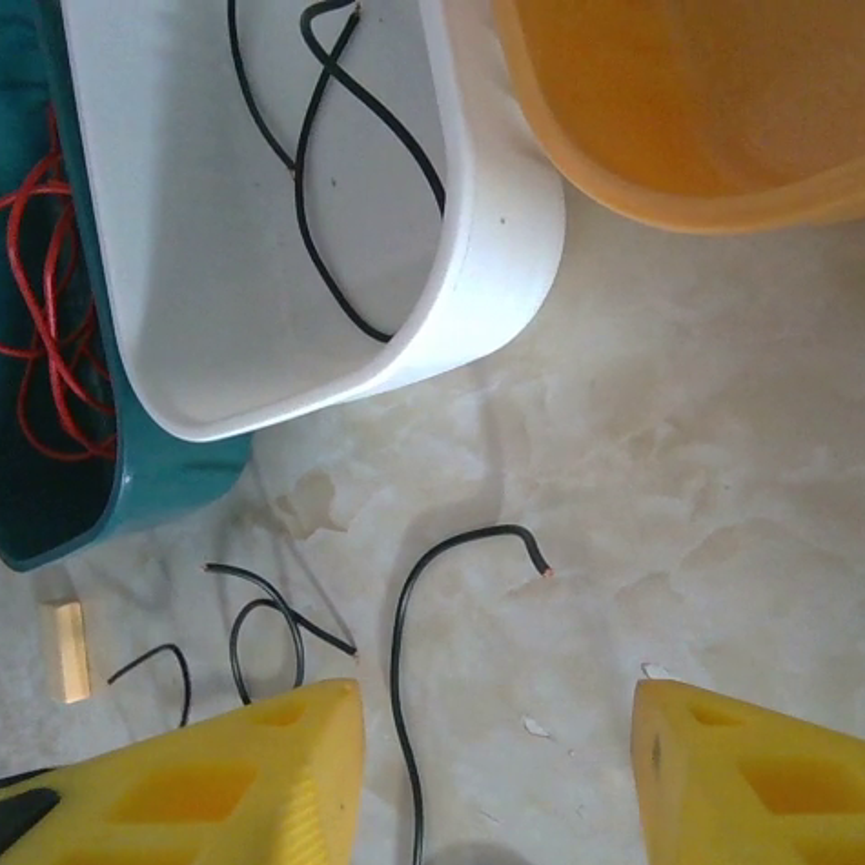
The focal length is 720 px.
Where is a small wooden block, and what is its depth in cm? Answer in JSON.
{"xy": [62, 620], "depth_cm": 43.2}
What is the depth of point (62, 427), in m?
0.375
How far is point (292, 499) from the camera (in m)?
0.303
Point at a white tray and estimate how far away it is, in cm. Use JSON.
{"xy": [235, 341], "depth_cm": 27.3}
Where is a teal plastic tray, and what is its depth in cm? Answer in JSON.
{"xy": [46, 508], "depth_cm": 36.0}
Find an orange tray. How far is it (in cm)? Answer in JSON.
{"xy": [705, 117], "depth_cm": 18.0}
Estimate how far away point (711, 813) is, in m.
0.064
